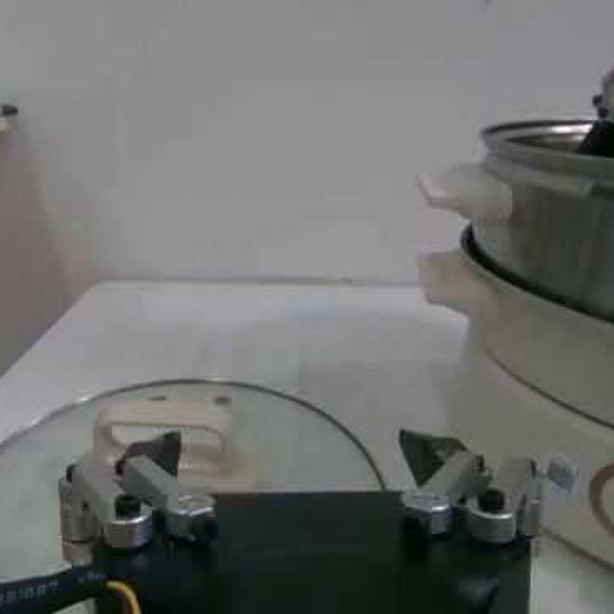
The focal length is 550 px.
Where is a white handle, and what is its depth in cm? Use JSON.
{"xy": [461, 189], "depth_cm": 31.3}
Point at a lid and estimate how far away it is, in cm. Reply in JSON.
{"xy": [242, 451], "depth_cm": 35.4}
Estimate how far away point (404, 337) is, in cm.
57.0
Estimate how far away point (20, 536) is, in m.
0.33
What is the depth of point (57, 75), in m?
0.64
